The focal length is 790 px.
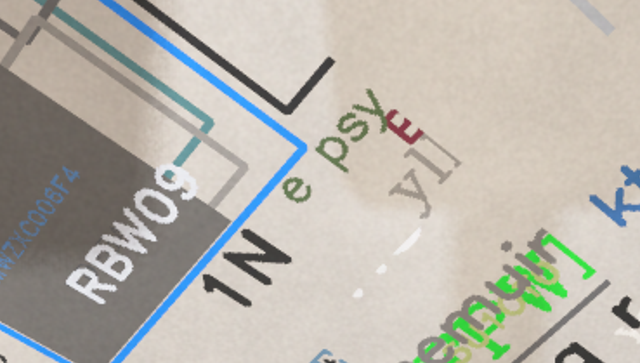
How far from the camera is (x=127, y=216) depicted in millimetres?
110

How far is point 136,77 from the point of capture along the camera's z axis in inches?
3.99

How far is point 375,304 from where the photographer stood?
11.4cm

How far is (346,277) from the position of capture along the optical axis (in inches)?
4.42

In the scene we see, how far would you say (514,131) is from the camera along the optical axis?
0.10 m

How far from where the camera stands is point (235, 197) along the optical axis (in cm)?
10.8

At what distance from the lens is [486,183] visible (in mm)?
104
